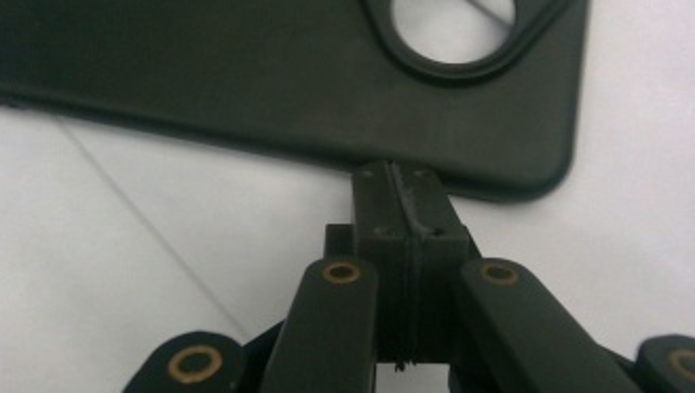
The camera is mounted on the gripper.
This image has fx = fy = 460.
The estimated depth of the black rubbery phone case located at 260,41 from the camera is 117 mm.
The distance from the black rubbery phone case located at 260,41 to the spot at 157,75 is 29 mm.
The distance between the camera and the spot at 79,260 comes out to 116 mm.
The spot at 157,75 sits 119 mm from the camera.
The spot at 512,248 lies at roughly 110 mm from the camera.
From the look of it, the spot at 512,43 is 115 mm from the camera.
